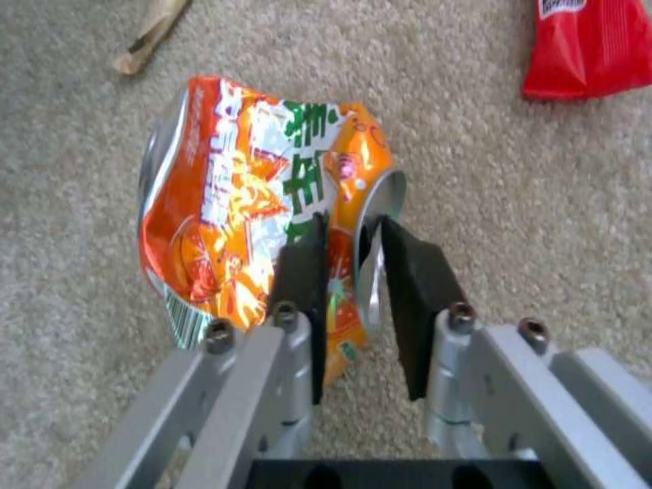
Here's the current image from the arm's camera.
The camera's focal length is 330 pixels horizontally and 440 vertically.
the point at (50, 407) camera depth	0.15 m
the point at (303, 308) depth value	0.09 m
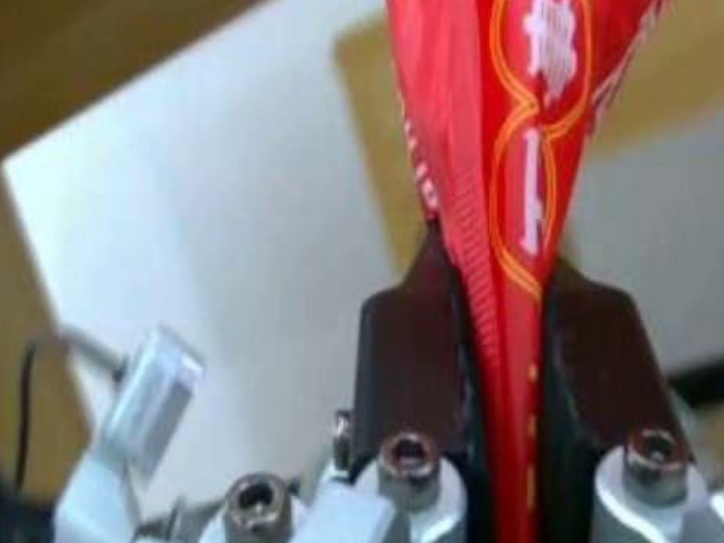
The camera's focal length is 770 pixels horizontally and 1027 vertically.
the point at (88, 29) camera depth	0.83 m
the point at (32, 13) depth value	0.86 m
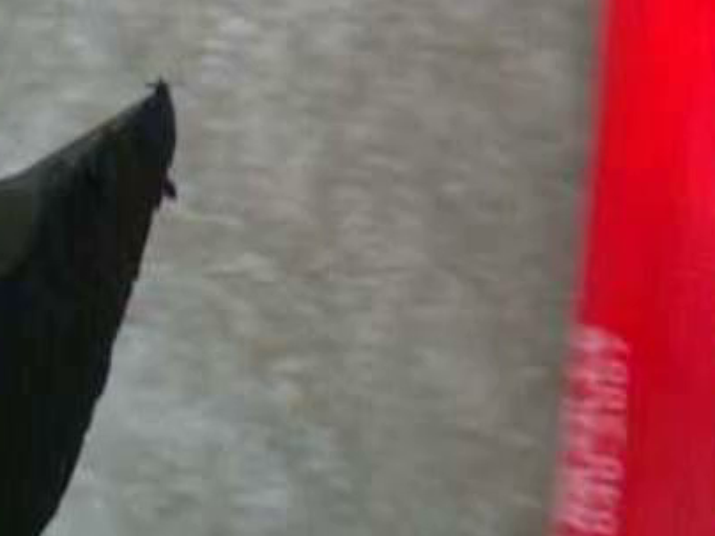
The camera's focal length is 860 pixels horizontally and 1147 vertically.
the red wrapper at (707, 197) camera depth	0.12 m
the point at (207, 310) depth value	0.20 m
